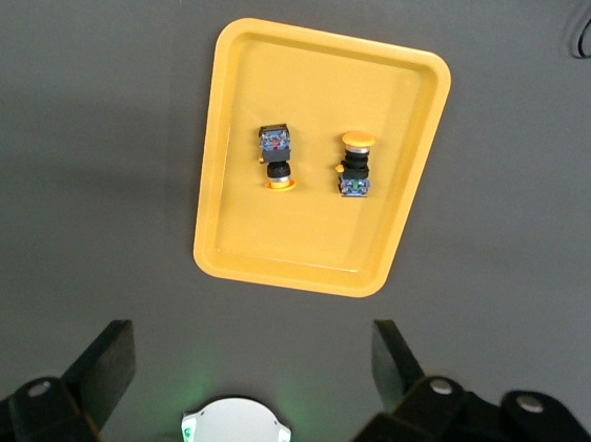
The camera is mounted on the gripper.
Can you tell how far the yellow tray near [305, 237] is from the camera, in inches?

It's 22.2 inches away.

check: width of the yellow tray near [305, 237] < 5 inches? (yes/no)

No.

